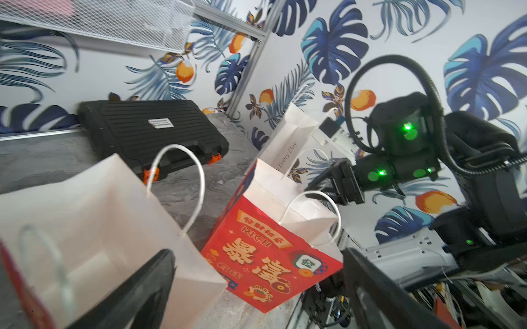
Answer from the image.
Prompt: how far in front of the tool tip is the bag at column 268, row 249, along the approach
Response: Something like 6.2 inches.

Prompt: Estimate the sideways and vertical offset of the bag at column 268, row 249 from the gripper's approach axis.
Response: You'd move 0.6 inches to the right and 7.7 inches down.

